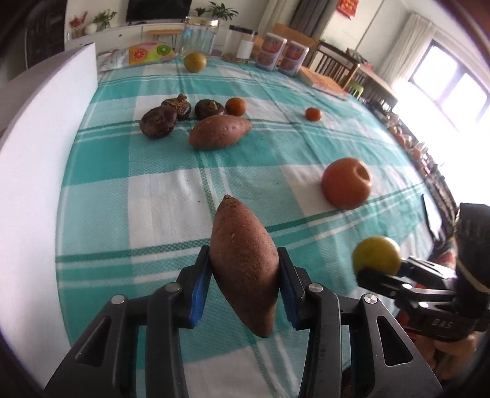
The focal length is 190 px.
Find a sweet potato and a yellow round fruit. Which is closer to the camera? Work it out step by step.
Sweet potato: at (242, 252), depth: about 9.5 cm
Yellow round fruit: at (378, 253), depth: about 13.0 cm
Comparison: 9.5 < 13.0
Closer to the camera: sweet potato
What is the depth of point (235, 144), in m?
0.231
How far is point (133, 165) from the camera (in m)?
0.173
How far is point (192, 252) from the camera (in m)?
0.148
